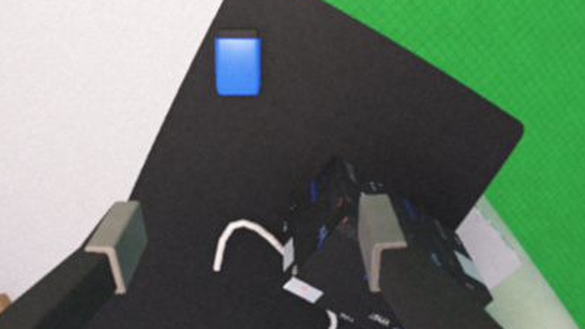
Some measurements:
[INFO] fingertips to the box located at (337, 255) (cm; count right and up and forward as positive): [+4.5, -9.8, +11.7]
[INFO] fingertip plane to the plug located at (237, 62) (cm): 20.3
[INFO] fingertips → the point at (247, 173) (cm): 22.9
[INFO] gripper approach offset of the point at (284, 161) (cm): 21.2
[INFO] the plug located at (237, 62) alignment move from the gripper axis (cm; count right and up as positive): [-2.4, +0.7]
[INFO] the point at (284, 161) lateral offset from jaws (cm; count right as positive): +1.0
